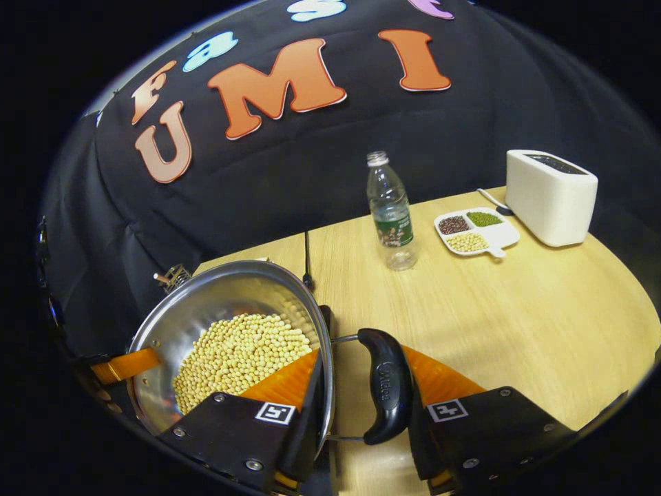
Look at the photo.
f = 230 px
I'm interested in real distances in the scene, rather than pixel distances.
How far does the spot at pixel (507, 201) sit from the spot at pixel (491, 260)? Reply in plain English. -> Close to 23.0 centimeters.
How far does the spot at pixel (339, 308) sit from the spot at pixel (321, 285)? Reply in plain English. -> Close to 8.0 centimeters.
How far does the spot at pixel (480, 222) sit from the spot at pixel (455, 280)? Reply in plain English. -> Close to 18.5 centimeters.
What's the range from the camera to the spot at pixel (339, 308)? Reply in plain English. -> Maybe 34.3 centimeters.
